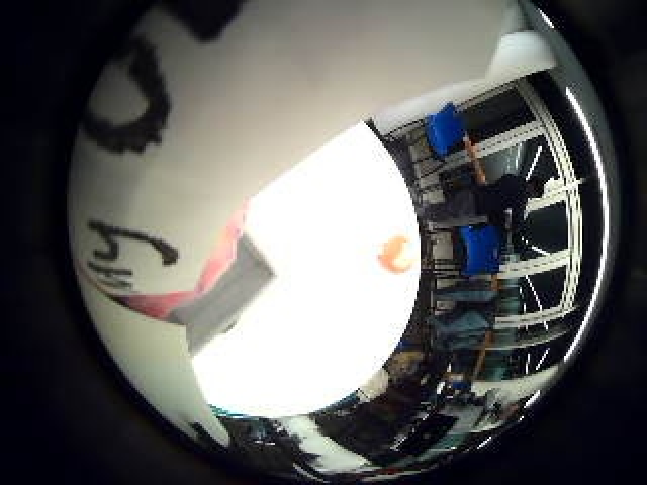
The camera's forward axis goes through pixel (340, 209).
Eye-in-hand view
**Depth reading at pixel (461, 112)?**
Roughly 2.181 meters

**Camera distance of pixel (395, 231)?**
Roughly 0.554 meters

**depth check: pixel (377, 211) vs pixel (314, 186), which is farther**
Pixel (377, 211)

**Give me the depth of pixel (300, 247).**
Roughly 0.333 meters

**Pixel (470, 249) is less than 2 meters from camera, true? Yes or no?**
Yes

